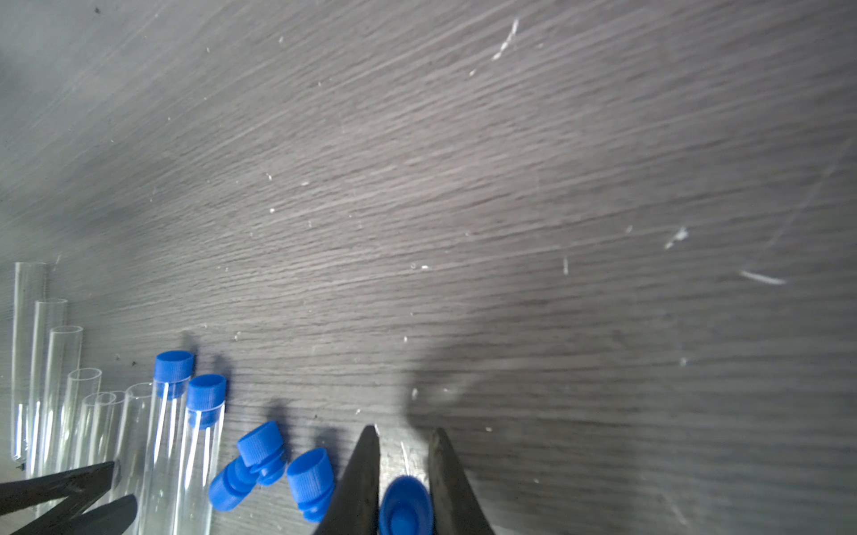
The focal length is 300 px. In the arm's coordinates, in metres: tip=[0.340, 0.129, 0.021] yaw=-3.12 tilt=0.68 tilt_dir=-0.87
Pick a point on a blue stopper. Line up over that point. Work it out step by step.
Blue stopper: pixel (310, 471)
Where the gripper would land: (429, 426)
Gap right in the image: about -0.043 m
Gap up in the image: about -0.019 m
Image right, in the arm's axes = (cos(yaw), sin(yaw)) = (cos(-3.12), sin(-3.12)) = (-1.000, -0.022)
Image up, in the arm's axes = (-sin(yaw), cos(yaw)) = (0.022, -1.000)
Move = gap right * image right + gap up * image up = -0.043 * (-1.000, -0.022) + (-0.019) * (0.022, -1.000) = (0.043, 0.020) m
Target = tip + move = (0.340, 0.129) + (0.043, 0.020) = (0.383, 0.149) m
Distance to move = sqrt(0.043^2 + 0.020^2) = 0.047 m
Lined up before moving (within 0.02 m)? 0.047 >= 0.02, so no
